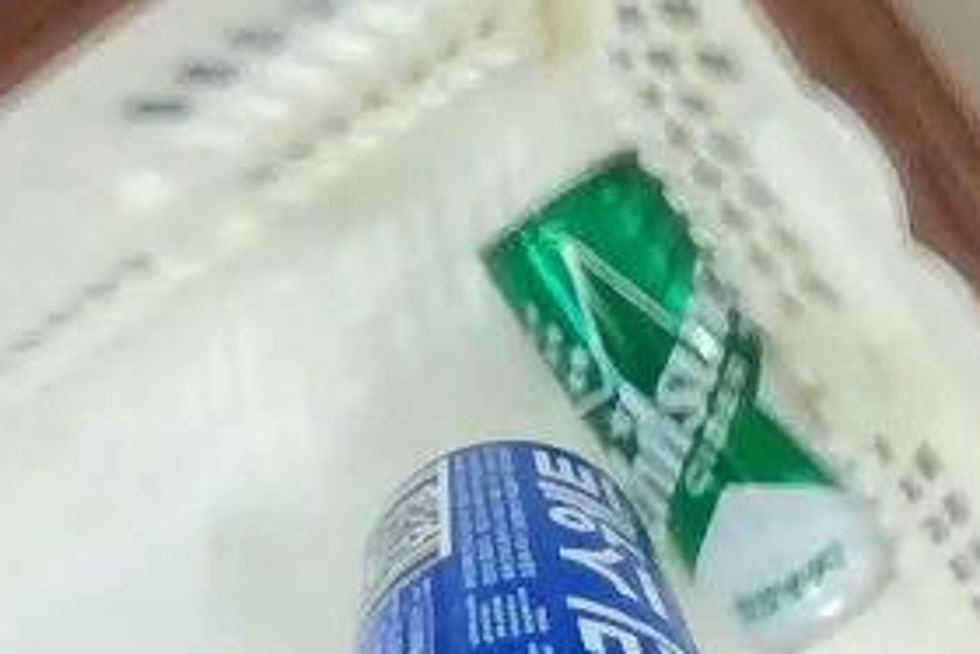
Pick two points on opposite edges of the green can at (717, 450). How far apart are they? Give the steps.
True size ≈ 12.7 cm
Edges: (557, 201), (829, 625)
Size in the image = sqrt((829 - 557)^2 + (625 - 201)^2) = 504 px
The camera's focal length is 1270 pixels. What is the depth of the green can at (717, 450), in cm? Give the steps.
Distance = focal length * true size / size in the image = 1270 * 12.7 / 504 = 32.0 cm
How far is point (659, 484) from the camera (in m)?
0.317
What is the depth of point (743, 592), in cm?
31.4
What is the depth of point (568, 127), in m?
0.355
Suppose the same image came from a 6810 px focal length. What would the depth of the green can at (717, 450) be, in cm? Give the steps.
Distance = focal length * true size / size in the image = 6810 * 12.7 / 504 = 171.6 cm
